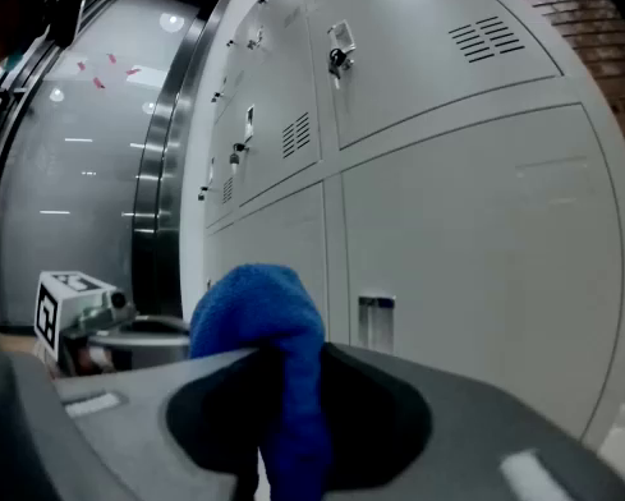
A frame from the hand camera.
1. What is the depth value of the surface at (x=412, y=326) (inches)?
It's roughly 6.6 inches from the lens.
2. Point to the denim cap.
This image doesn't seem to have a denim cap in it.
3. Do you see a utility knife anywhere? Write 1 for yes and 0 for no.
0
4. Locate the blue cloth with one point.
(x=256, y=307)
